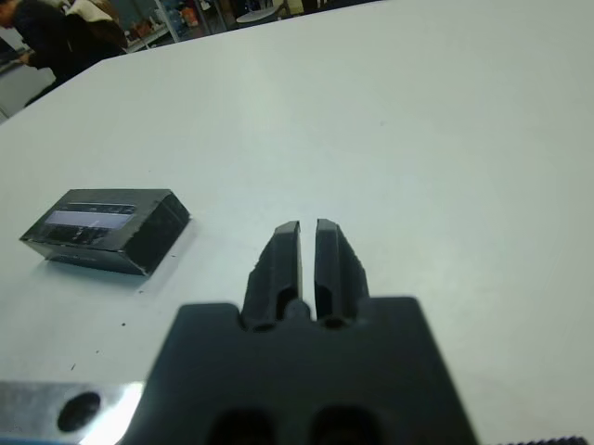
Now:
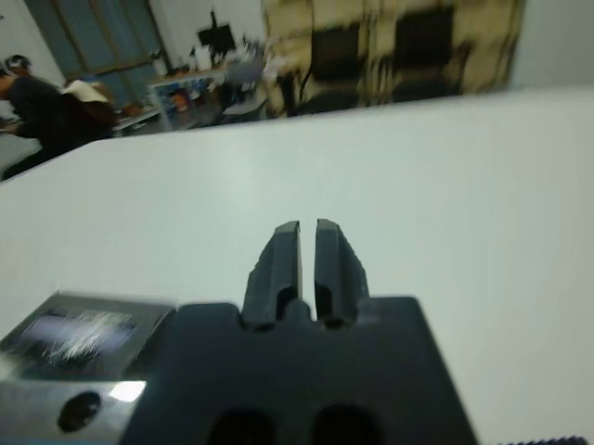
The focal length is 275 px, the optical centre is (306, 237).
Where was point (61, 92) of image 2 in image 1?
[66, 13]
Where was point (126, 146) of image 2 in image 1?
[131, 62]
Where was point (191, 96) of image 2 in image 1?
[201, 8]
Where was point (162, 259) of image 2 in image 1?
[163, 164]
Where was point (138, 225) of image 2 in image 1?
[141, 135]
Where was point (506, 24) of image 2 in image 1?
out of view
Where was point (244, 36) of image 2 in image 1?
out of view
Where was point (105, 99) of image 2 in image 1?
[110, 17]
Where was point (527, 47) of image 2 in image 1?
out of view
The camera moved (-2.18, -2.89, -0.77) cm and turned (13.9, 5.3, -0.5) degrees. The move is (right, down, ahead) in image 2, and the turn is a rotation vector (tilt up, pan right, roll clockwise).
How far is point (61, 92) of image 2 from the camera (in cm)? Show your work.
Same point in image 1: (66, 13)
Lens distortion: too large to triangulate
Estimated depth ~ 178.2 cm
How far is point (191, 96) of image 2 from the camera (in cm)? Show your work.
Same point in image 1: (201, 8)
Lens distortion: small
Corrected for the turn = (201, 8) rotated by (-13.9, -5.3, 0.5) degrees = (191, 97)
Shift in y = 97 - 96 = 1 px, too small to triangulate
Estimated depth ~ 364.7 cm
